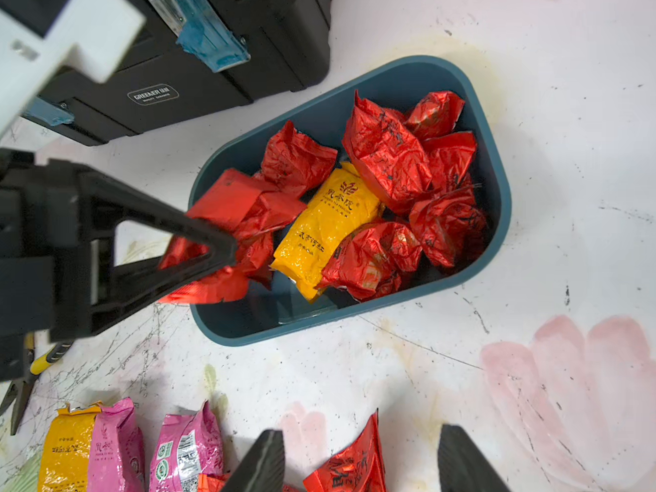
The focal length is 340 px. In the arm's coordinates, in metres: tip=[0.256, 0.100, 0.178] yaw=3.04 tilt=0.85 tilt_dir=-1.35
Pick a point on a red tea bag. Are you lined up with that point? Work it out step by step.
Red tea bag: at (347, 484)
Where the gripper would land, going straight down: (437, 406)
Gap right in the picture ≈ -0.063 m
Gap up in the picture ≈ -0.049 m
Picture right, in the arm's axes = (cos(yaw), sin(yaw)) = (cos(3.04), sin(3.04)) = (-0.995, 0.101)
Picture up, in the arm's axes = (-sin(yaw), cos(yaw)) = (-0.101, -0.995)
Move = gap right × picture right + gap up × picture up = -0.063 × (-0.995, 0.101) + (-0.049) × (-0.101, -0.995) = (0.068, 0.042) m
Target = tip + move = (0.256, 0.100) + (0.068, 0.042) = (0.324, 0.142) m
Distance to move = √(0.068² + 0.042²) = 0.080 m
Lined up (within 0.02 m)? 0.080 ≥ 0.02, so no
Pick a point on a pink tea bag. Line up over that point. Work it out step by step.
Pink tea bag: at (114, 490)
Where the gripper would land, going straight down: (437, 406)
Gap right in the picture ≈ -0.268 m
Gap up in the picture ≈ -0.067 m
Picture right, in the arm's axes = (cos(yaw), sin(yaw)) = (cos(3.04), sin(3.04)) = (-0.995, 0.101)
Picture up, in the arm's axes = (-sin(yaw), cos(yaw)) = (-0.101, -0.995)
Move = gap right × picture right + gap up × picture up = -0.268 × (-0.995, 0.101) + (-0.067) × (-0.101, -0.995) = (0.273, 0.040) m
Target = tip + move = (0.256, 0.100) + (0.273, 0.040) = (0.529, 0.140) m
Distance to move = √(0.273² + 0.040²) = 0.276 m
Lined up before moving (within 0.02 m)? 0.276 ≥ 0.02, so no
